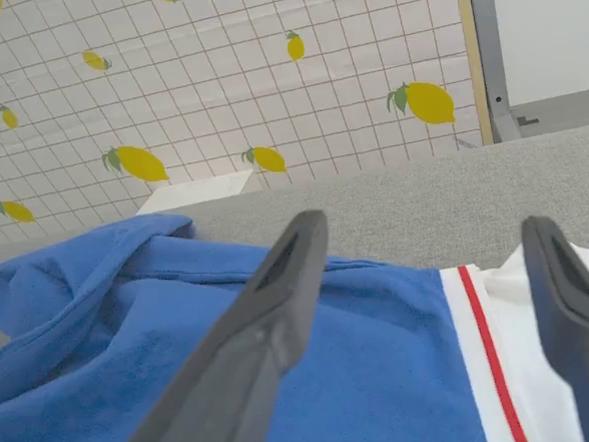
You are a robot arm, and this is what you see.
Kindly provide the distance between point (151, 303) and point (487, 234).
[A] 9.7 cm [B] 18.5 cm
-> B
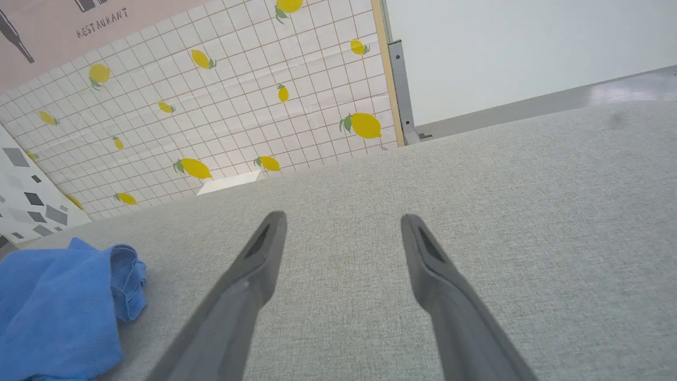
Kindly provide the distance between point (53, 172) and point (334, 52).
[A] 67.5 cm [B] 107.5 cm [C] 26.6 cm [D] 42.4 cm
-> B
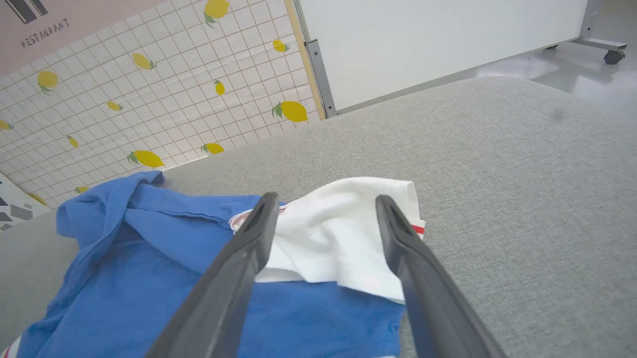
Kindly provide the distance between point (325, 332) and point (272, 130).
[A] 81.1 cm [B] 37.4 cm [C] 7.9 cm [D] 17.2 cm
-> A
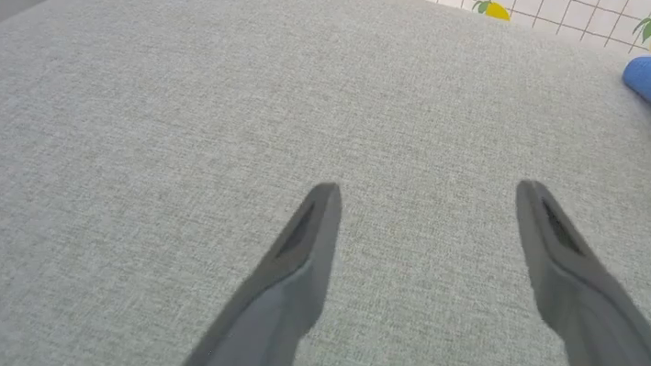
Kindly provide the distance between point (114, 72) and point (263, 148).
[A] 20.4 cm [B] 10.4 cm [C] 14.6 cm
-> B
